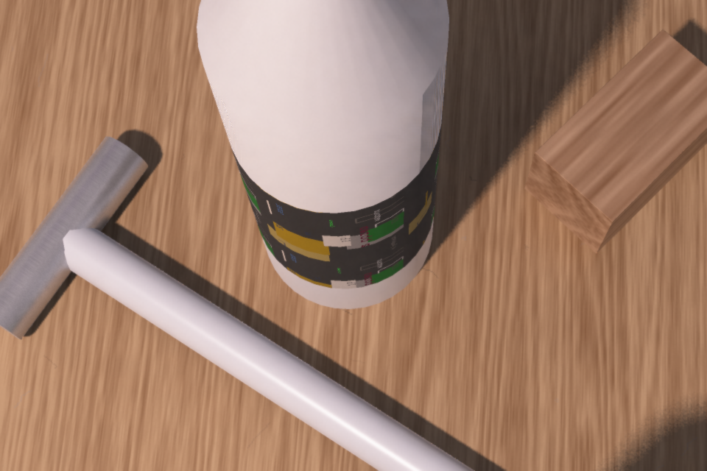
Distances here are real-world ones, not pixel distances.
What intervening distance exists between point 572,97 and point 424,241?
13.1 cm

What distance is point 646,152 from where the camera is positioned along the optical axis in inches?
24.36

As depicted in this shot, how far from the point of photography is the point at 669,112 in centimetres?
62.5

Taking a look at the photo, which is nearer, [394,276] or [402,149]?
[402,149]

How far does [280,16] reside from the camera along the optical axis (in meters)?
0.401

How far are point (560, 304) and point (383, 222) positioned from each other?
15.6cm

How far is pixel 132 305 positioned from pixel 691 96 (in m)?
0.294

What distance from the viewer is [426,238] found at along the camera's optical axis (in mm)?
621

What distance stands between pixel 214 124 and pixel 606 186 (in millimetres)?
212

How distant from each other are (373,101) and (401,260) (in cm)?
18.8

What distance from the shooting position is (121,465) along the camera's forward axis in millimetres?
635

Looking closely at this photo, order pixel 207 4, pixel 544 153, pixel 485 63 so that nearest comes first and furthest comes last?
pixel 207 4
pixel 544 153
pixel 485 63

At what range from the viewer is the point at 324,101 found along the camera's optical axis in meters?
0.422

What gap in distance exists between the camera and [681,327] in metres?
0.647

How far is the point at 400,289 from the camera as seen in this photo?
0.654m

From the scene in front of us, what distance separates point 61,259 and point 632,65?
0.300 m

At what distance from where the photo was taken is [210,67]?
1.441ft

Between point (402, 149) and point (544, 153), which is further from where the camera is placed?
point (544, 153)

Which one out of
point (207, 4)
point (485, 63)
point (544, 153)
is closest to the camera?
point (207, 4)

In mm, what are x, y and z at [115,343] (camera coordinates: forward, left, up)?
(654, 121, -55)

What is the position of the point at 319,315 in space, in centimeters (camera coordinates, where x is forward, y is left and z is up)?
(65.5, 1.7, -4.1)

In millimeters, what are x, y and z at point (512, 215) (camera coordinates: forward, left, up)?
(667, -82, 10)

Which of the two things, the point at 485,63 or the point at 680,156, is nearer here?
the point at 680,156
